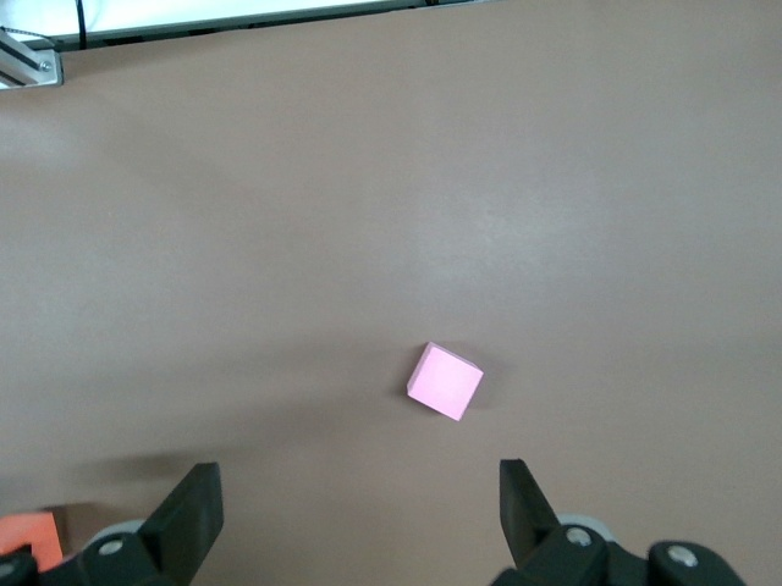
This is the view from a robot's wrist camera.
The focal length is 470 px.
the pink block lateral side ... Right.
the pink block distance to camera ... 20 inches.
